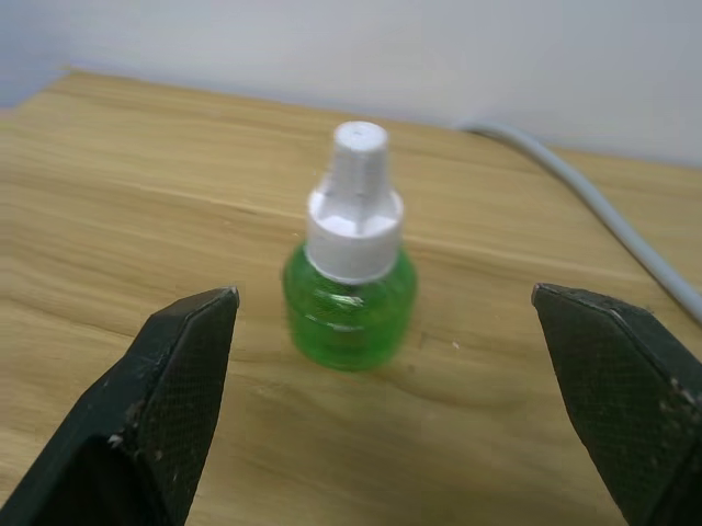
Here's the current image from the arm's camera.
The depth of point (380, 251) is 4.3 in.
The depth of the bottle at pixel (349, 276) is 4.6 in.
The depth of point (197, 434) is 2.9 in.
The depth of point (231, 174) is 8.5 in.
